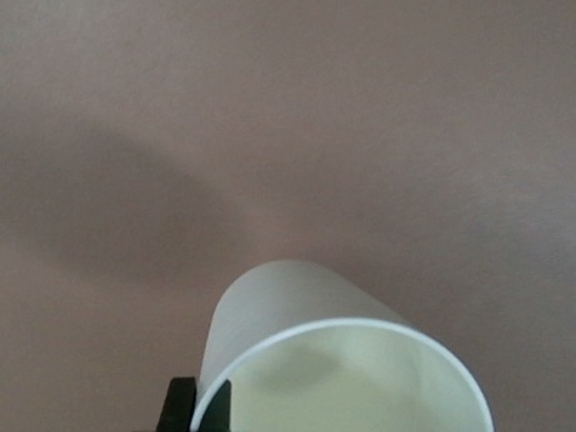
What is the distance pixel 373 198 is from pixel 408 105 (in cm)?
4.8

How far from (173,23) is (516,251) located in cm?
20.8

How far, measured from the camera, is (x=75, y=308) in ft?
0.929

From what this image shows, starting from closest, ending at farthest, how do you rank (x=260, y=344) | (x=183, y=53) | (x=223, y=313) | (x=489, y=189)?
(x=260, y=344)
(x=223, y=313)
(x=183, y=53)
(x=489, y=189)

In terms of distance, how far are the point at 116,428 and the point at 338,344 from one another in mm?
152

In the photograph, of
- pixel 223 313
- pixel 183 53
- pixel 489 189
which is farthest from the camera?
pixel 489 189

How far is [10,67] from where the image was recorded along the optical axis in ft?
0.835

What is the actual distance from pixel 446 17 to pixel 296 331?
19.8 centimetres

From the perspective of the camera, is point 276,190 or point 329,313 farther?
point 276,190

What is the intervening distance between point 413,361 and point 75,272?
0.586 feet

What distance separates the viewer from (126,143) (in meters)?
0.268

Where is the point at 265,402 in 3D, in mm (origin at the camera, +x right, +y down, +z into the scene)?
(-9, 74, 220)

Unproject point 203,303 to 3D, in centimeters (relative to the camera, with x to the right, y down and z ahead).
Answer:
(-4.5, 4.6, 28.8)

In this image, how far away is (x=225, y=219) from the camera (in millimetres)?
281

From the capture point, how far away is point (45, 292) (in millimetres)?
280

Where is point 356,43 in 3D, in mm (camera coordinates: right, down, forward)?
(32, -82, 269)

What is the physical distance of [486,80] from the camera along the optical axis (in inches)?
10.97

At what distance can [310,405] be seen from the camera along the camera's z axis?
21.5 centimetres

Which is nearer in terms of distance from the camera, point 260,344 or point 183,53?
point 260,344

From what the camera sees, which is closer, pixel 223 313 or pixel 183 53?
pixel 223 313

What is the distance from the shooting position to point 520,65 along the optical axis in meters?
0.279

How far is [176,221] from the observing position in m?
0.278

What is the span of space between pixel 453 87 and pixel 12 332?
0.852 feet
